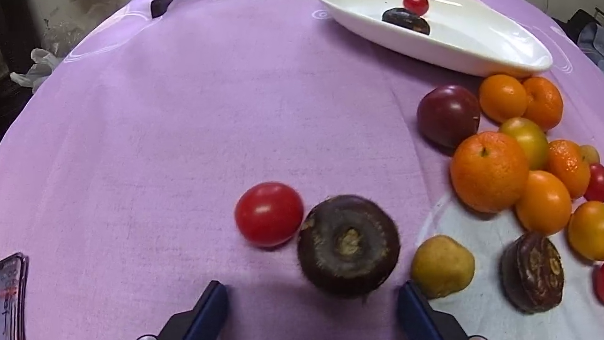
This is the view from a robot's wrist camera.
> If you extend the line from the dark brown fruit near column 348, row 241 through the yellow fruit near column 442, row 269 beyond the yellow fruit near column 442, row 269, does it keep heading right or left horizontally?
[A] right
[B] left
[A]
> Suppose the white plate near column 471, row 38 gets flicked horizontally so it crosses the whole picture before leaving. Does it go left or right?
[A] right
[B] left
[B]
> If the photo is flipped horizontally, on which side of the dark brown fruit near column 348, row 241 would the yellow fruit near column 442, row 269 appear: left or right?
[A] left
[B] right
[A]
